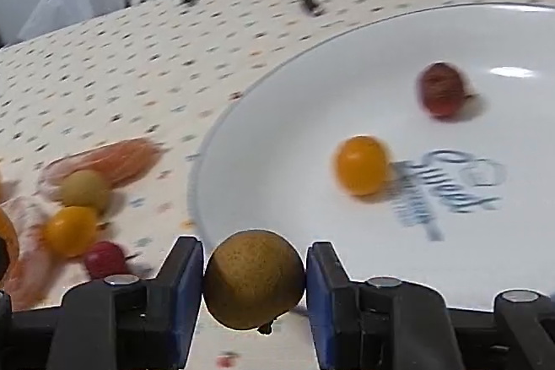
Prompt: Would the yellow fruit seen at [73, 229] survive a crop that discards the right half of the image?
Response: yes

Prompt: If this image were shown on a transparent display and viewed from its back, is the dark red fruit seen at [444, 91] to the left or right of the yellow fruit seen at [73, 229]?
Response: left

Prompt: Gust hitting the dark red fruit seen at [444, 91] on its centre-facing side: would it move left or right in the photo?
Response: right

